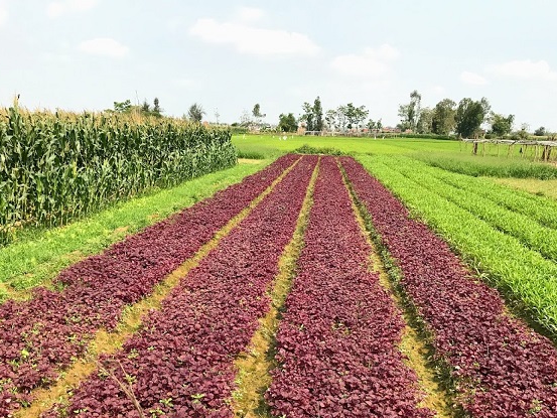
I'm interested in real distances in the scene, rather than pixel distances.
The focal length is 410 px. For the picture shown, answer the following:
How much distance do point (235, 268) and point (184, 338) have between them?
320 cm

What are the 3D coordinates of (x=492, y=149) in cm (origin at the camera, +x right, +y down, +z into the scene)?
(3965, -1104, 7681)

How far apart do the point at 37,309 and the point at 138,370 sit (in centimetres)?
262

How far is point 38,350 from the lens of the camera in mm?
5430

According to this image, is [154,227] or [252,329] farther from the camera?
[154,227]

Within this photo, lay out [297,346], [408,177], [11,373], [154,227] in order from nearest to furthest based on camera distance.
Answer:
[11,373] → [297,346] → [154,227] → [408,177]

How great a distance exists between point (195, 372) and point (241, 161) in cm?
4007

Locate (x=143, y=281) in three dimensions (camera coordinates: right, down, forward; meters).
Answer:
(-2.62, 1.41, 7.98)

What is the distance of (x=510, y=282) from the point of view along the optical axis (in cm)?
837

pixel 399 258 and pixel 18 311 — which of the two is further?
pixel 399 258

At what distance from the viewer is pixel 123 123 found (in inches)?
725

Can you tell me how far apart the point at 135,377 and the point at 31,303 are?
300 cm

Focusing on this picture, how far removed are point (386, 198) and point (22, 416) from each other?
1613 cm

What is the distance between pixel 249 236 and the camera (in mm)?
11815

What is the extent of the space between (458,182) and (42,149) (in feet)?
73.1

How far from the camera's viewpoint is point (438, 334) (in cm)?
649

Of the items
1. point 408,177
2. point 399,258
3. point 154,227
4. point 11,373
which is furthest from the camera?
point 408,177

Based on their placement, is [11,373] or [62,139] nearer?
[11,373]

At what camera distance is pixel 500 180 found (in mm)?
30744

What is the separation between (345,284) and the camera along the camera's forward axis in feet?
27.2

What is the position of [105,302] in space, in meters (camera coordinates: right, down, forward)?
(-2.96, 1.60, 7.03)

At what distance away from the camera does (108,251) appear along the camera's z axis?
988cm

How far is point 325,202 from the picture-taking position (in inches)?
707
